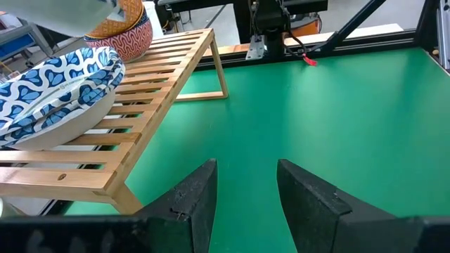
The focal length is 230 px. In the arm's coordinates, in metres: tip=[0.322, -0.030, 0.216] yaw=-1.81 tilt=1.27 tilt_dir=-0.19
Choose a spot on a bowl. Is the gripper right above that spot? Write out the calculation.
Bowl: pixel (48, 91)
Spot straight below the gripper: below the image
Gap right in the image ≈ -0.237 m
Gap up in the image ≈ 0.174 m
Image right, in the arm's axes = (cos(yaw), sin(yaw)) = (cos(-1.81), sin(-1.81)) = (-0.237, -0.972)
Image up, in the arm's axes = (-sin(yaw), cos(yaw)) = (0.972, -0.237)
Move = gap right × image right + gap up × image up = -0.237 × (-0.237, -0.972) + 0.174 × (0.972, -0.237) = (0.225, 0.189) m
Target = tip + move = (0.322, -0.030) + (0.225, 0.189) = (0.547, 0.159) m
Distance to move = √(0.225² + 0.189²) = 0.294 m
Lined up (within 0.02 m)? 0.294 ≥ 0.02, so no
